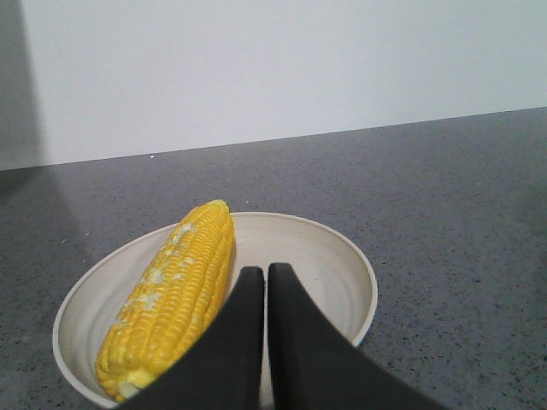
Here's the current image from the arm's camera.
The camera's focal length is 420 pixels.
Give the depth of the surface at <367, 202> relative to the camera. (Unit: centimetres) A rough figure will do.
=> 39
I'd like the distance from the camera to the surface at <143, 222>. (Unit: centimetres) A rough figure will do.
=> 40
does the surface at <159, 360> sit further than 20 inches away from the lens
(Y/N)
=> N
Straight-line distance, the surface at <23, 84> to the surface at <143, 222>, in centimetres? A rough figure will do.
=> 35
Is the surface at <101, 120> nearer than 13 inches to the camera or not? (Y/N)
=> N
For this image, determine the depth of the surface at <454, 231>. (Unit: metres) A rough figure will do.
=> 0.33
